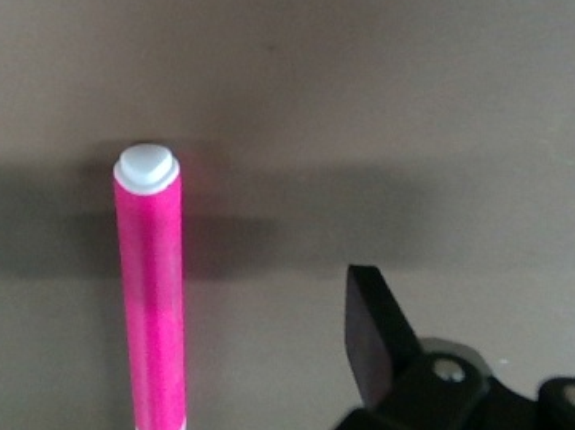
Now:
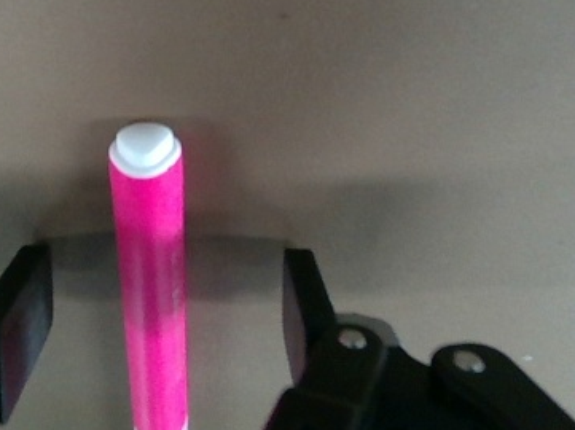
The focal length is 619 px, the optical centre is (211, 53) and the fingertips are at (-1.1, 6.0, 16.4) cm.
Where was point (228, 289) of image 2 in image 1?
[227, 278]
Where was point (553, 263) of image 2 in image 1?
[551, 249]
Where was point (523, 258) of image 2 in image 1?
[518, 245]
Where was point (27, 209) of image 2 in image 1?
[24, 197]
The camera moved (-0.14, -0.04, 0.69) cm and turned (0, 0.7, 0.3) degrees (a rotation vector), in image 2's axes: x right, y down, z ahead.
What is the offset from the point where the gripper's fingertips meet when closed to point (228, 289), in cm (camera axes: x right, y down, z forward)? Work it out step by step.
Same point in image 1: (227, 278)
Lens distortion: small
Without the rotation = (227, 278) rotated by (0, -0.7, -0.3) degrees = (221, 278)
Shift in y = 278 - 289 = -11 px
Pixels from centre = 278 - 53 = 225 px
Depth = (focal length * move down - pixels from centre * move ahead) / shift = (619 * (-0.04) - 225 * 0.69) / (-11) = (-24.76 - 155.25) / (-11) = -180.01 / (-11) = 16.4 cm
Right of the camera = (x - centre x) * depth / focal length = (228 - 211) * 16.4 / 619 = 0.5 cm
Down from the camera = (y - centre y) * depth / focal length = (289 - 53) * 16.4 / 619 = 6.3 cm
From the fingertips = (right, down, depth) - fingertips = (0.5, 6.3, 16.4) - (-1.1, 6.0, 16.4) = (1.6, 0.3, 0.0) cm
Between the fingers? yes
